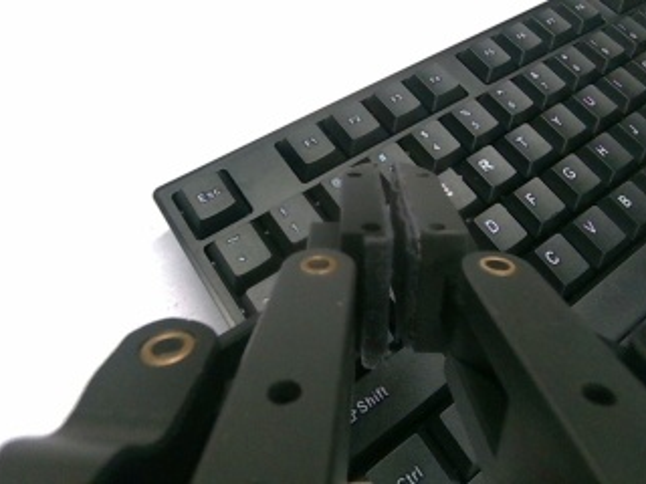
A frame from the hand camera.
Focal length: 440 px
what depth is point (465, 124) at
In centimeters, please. It's 15.3 cm away.
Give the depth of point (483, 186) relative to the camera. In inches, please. 5.7 in.
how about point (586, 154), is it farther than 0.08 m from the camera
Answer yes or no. Yes.
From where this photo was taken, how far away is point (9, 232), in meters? The depth is 0.156 m.
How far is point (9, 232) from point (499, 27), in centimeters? The distance is about 20.3 cm.
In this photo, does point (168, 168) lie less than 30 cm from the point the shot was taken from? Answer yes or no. Yes.
